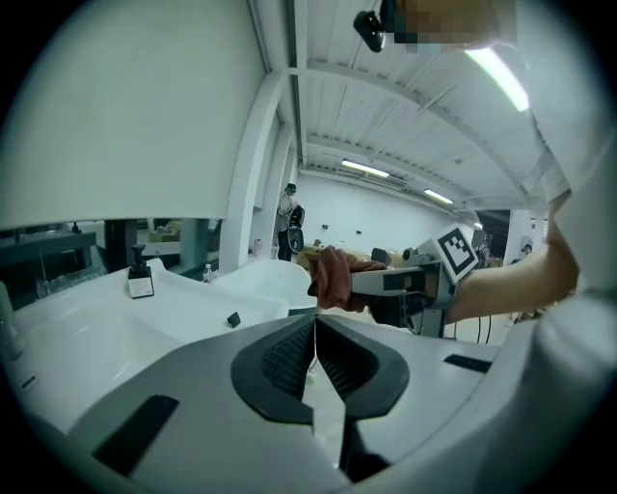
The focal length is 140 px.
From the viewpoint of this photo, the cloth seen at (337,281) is 0.19 m away.
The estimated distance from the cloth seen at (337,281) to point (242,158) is 1.32 m.
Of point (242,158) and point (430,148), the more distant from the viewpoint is point (430,148).
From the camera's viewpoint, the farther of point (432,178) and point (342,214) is point (342,214).
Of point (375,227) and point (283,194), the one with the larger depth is point (375,227).
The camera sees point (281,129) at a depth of 1.89 m.
